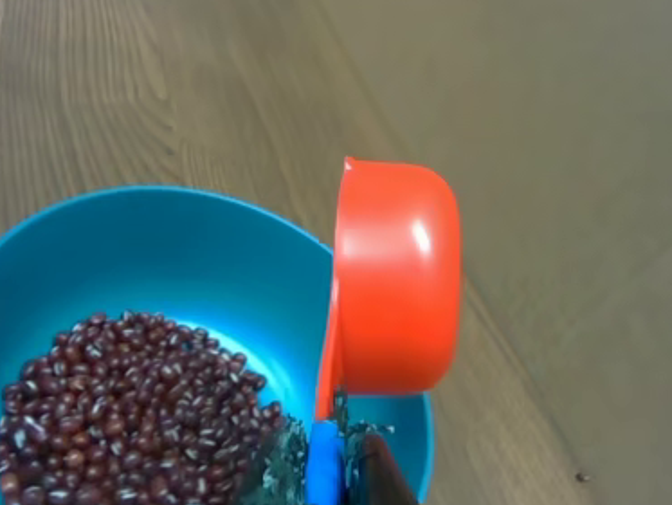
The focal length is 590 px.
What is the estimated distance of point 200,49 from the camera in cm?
56.2

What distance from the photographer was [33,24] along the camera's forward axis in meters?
0.460

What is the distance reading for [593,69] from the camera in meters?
0.433

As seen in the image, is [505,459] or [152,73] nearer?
[505,459]

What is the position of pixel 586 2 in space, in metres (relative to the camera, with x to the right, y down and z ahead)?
(0.193, -0.192, 0.443)

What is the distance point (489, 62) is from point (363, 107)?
0.552ft

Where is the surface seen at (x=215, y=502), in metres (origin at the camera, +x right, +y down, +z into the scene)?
(-0.045, 0.094, 0.220)

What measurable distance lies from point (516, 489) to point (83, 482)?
0.886 feet

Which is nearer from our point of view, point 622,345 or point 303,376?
point 303,376

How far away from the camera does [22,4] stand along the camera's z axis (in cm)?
47.3

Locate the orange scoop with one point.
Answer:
(391, 294)

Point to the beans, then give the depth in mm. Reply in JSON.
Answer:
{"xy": [132, 422], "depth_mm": 220}

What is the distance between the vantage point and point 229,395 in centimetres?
26.0

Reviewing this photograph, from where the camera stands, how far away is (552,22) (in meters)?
0.469

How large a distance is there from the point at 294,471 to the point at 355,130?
21.58 inches

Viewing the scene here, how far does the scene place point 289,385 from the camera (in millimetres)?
279

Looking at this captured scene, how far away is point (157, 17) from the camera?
1.856 feet

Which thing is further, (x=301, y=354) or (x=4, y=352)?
(x=301, y=354)

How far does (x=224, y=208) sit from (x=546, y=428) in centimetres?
30.0
